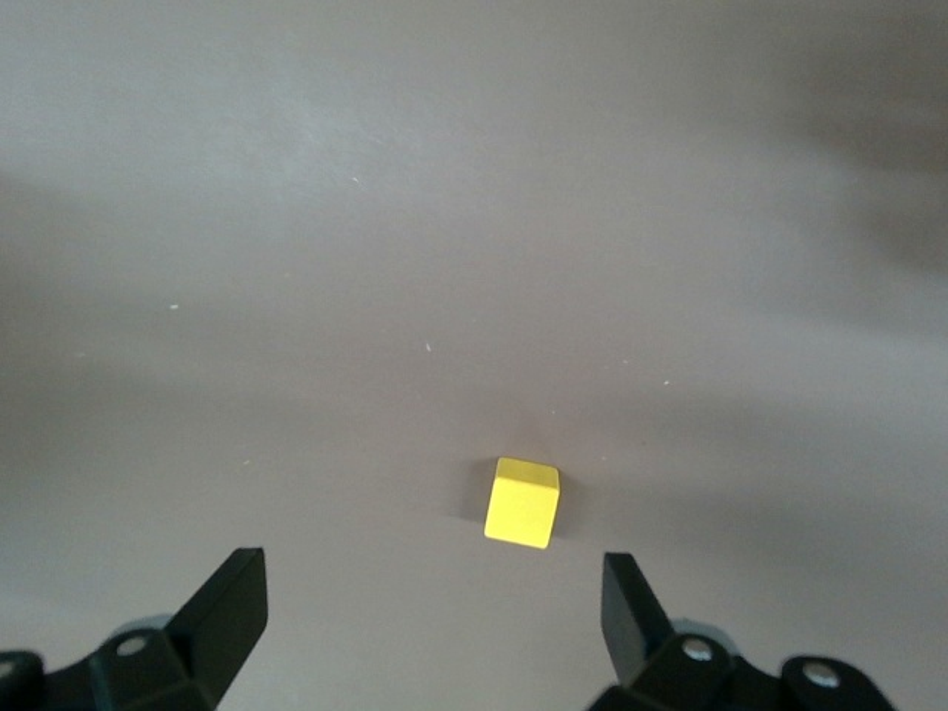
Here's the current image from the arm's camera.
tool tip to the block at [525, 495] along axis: 26.2 cm
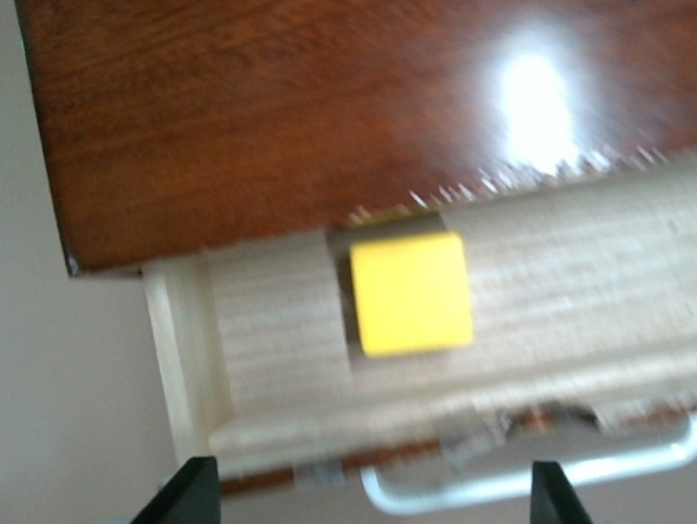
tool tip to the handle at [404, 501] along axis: 8.6 cm
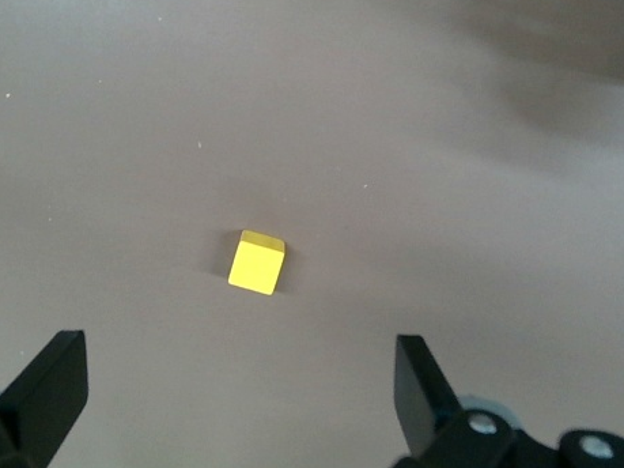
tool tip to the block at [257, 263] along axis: 38.9 cm
